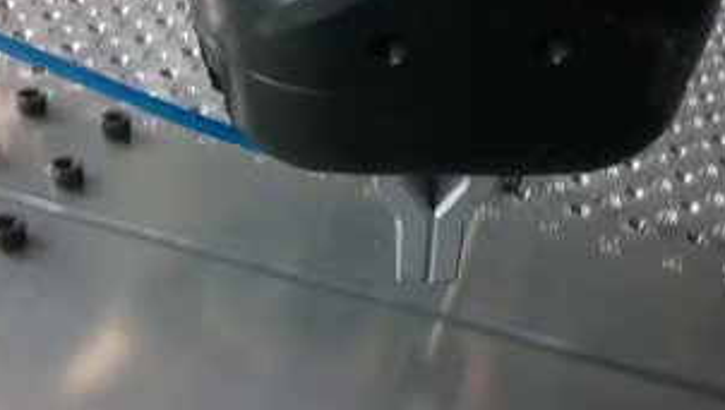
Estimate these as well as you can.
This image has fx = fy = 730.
From the camera, how far is the spot at pixel 673,267? Roughly is fine.
Roughly 24 centimetres.
Guess how far the spot at pixel 198,87 is from the lens. Roughly is fine.
Roughly 28 centimetres.
What's the as-the-crow-flies distance from the spot at pixel 574,372 to the spot at pixel 642,392? Roughly is fine.
Roughly 2 centimetres.
I'd like the distance from the camera to the spot at pixel 658,394. Roughly is fine.
Roughly 19 centimetres.
Guess how far the spot at pixel 642,392 is from the lens. Roughly is fine.
Roughly 19 centimetres.
Report the depth value at the spot at pixel 193,267. Roughly is fine.
Roughly 20 centimetres.
Along the viewing direction, how far away is the spot at pixel 574,372? Roughly is fine.
Roughly 19 centimetres.
Is the spot at pixel 142,312 less than 30 centimetres away from where the picture was taken? Return a boolean.
True
